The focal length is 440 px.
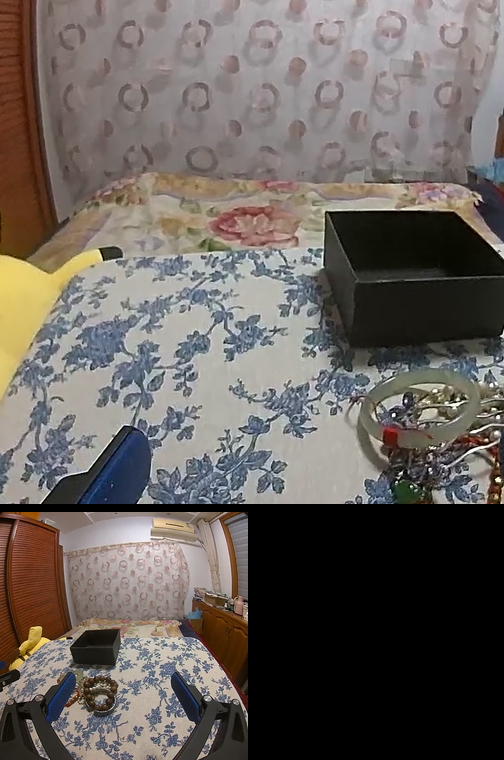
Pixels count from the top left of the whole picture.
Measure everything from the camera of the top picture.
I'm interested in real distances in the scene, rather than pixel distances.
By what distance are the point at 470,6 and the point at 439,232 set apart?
2.101 metres

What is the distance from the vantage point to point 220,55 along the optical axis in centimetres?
197.5

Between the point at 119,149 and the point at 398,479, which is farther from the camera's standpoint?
the point at 119,149

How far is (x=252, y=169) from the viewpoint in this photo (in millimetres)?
2221

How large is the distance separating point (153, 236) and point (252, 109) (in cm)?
117.5

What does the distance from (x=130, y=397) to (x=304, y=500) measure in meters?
0.135

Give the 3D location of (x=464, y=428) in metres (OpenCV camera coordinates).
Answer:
(0.109, 0.091, 0.194)

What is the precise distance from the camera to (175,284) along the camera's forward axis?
0.398m

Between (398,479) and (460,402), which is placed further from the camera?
(460,402)

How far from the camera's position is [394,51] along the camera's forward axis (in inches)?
76.38

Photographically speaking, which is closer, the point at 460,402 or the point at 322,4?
the point at 460,402

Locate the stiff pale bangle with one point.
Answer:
[417, 408]

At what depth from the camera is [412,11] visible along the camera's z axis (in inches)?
72.27

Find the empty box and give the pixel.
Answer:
(417, 277)

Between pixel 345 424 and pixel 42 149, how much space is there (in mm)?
1300

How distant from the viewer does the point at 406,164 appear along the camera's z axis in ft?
7.171

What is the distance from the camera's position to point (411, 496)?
181 mm

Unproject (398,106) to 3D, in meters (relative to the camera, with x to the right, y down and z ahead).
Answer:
(0.721, -0.764, 2.060)

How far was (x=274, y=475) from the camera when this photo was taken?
8.27 inches
